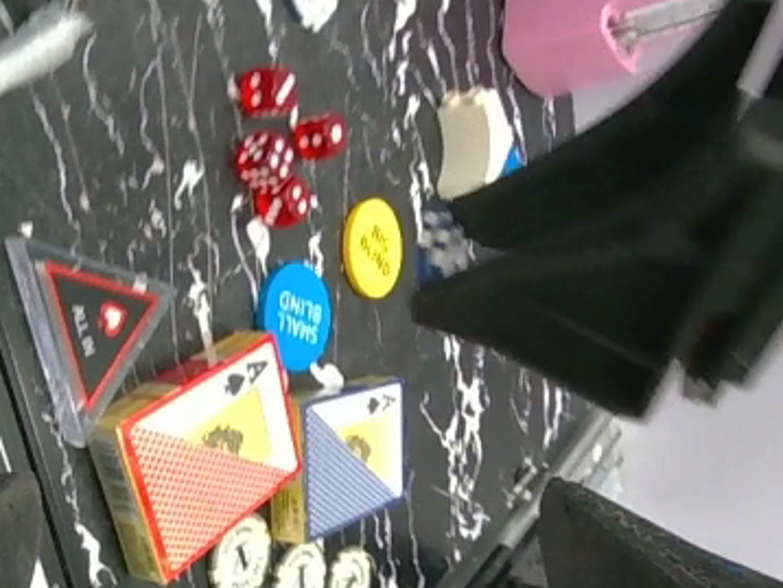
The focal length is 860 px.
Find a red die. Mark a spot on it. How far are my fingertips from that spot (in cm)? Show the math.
Where the fingertips would meet: pixel (288, 498), depth: about 14.9 cm
Red die: pixel (267, 86), depth: about 35.6 cm
Forward = object depth - fingertip depth = 35.6 - 14.9 = 20.7 cm
Right of the fingertips: about -1.1 cm
Down from the fingertips: about -14.6 cm
Distance = sqrt(forward^2 + right^2 + down^2) = sqrt(20.7^2 + (-1.1)^2 + (-14.6)^2) = 25.4 cm
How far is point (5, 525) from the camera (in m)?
0.133
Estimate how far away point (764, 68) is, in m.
0.232
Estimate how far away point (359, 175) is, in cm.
44.2
